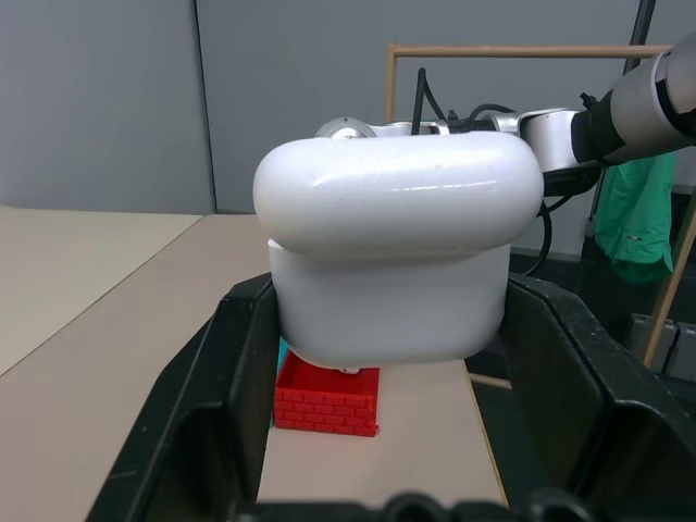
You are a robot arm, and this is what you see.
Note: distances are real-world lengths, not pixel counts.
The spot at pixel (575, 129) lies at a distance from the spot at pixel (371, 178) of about 12.9 in.
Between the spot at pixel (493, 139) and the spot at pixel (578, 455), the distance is 2.1 in.
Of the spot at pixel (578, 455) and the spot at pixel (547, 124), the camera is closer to the spot at pixel (578, 455).
